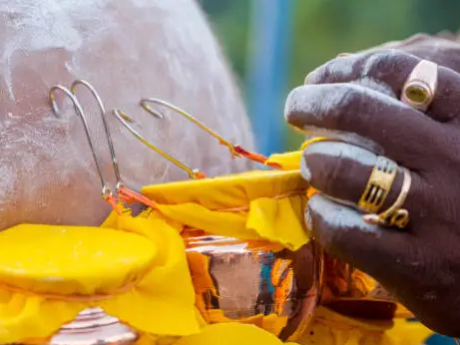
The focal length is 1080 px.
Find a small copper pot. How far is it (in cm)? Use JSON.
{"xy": [252, 280], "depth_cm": 32.6}
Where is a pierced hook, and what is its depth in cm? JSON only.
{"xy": [202, 126], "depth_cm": 36.5}
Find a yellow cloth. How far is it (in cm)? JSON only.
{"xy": [67, 273], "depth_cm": 28.8}
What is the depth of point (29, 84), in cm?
33.4
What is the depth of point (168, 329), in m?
0.304
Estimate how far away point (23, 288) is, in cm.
29.2
